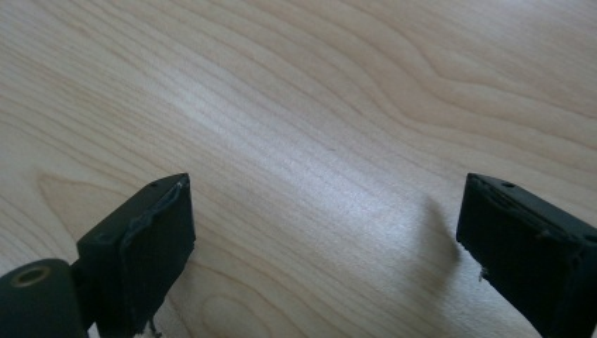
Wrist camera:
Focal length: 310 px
camera-to-spot at pixel (182, 93) distance = 12.5 centimetres
further back: the spot at pixel (186, 28) or the spot at pixel (480, 323) = the spot at pixel (186, 28)
relative depth the spot at pixel (365, 34) wrt the spot at pixel (271, 234) = 2.8 centimetres
